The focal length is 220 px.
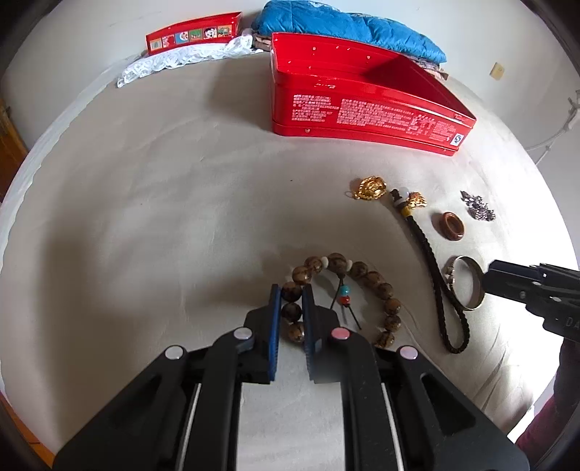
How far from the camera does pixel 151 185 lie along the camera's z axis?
0.536 ft

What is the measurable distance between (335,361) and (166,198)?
16.5cm

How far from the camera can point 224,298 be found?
0.129 metres

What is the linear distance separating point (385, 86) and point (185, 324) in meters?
0.449

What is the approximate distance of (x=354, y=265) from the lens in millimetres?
140

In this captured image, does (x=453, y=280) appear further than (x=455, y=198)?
No

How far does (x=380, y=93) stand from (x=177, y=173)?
196 mm

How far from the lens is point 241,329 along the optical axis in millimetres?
81

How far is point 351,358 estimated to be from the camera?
0.065 m

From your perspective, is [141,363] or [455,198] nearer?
[141,363]

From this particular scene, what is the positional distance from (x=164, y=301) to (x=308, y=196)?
0.422 ft

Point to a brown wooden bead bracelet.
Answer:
(362, 277)

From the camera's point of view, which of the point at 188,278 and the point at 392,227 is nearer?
the point at 188,278

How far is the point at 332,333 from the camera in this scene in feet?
0.259

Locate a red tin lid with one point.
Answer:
(191, 36)

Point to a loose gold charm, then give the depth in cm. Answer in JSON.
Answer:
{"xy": [369, 186], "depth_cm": 17.2}

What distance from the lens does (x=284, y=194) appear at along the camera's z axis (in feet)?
0.551

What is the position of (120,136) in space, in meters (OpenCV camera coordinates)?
(-0.214, -0.129, 0.197)

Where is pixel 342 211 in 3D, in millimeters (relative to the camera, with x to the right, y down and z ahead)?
(39, -21, 165)

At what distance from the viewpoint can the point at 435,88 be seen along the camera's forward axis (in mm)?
228
